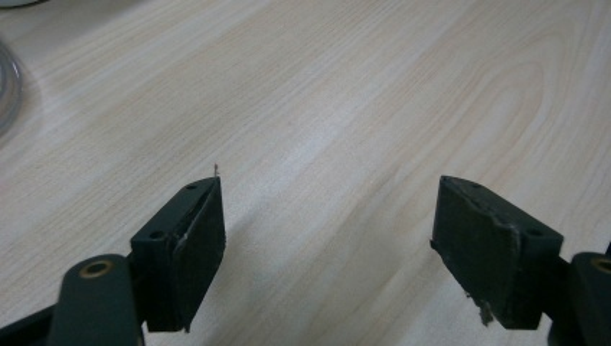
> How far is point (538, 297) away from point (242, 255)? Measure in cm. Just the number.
8.6
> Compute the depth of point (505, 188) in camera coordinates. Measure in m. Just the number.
0.132
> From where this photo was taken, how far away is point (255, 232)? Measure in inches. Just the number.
4.6
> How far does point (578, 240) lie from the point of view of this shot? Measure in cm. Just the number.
12.5
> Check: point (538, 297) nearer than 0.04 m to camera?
no
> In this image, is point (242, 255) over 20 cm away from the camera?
no
